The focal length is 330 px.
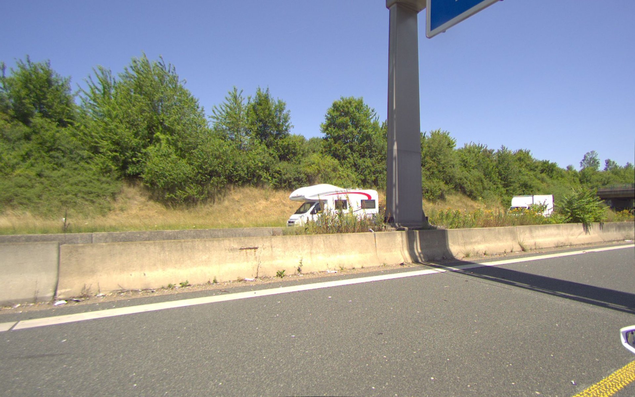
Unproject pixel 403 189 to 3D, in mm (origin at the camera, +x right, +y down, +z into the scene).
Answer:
(2412, -330, 9389)

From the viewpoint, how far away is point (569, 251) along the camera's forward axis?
32.9 ft

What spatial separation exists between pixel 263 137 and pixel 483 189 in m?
36.5

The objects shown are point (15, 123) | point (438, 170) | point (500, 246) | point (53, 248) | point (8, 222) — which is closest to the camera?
point (53, 248)

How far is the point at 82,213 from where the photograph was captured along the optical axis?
23.2 metres

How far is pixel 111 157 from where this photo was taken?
95.5 feet

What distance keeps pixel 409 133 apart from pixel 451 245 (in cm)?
330

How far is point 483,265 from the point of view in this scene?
7662 millimetres

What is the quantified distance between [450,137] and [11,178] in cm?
5635

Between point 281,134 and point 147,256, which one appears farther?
point 281,134

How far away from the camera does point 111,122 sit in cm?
2637

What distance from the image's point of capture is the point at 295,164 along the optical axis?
37406 mm

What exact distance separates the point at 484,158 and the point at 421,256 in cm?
5713

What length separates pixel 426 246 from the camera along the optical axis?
867cm

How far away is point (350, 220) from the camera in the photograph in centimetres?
809

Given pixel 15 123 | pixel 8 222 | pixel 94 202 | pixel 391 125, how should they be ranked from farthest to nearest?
pixel 15 123 > pixel 94 202 > pixel 8 222 > pixel 391 125

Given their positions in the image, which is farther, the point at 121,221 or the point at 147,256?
the point at 121,221

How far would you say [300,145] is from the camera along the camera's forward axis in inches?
1661

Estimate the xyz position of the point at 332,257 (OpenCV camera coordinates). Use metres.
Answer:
(0.28, 1.20, 7.13)

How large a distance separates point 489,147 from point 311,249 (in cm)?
6204

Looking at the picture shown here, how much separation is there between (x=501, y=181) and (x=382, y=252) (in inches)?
2360

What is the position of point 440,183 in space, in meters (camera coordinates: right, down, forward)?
(17.39, -2.36, 47.07)
